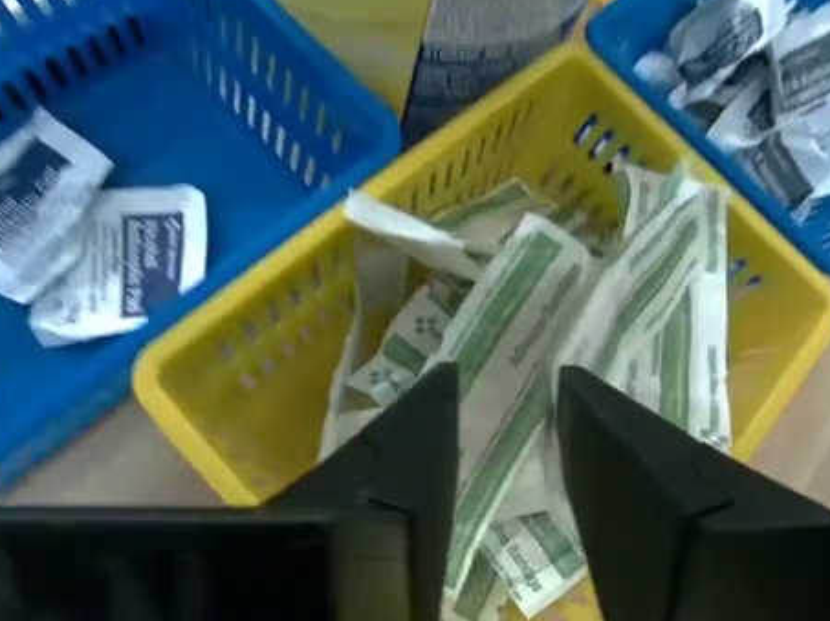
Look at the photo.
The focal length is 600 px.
With respect to the gripper tips, the lateral displacement of the yellow bin near (x=218, y=376) is 7.0 cm left.
Along the tool axis, the yellow bin near (x=218, y=376) sits beyond the tool tip by 3.5 cm.
